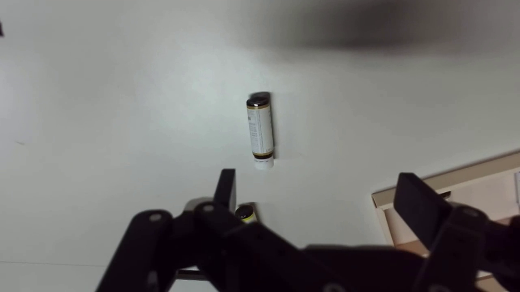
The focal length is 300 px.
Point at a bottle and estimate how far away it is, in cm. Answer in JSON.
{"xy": [258, 101], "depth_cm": 30.8}
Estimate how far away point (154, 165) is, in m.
0.37
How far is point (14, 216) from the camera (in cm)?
42.1
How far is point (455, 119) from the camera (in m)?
0.31
